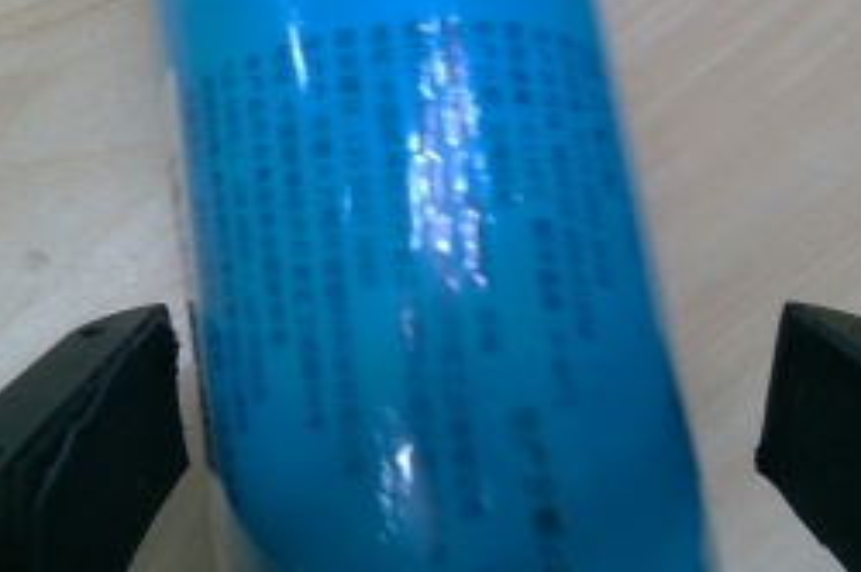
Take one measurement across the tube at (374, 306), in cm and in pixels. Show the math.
True span ~ 4.8 cm
Edges: (196, 332), (646, 267)
Span in pixels = sqrt((646 - 196)**2 + (332 - 267)**2) = 455 px
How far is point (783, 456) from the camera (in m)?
0.091
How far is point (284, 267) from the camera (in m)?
0.072
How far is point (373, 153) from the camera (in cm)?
7.0
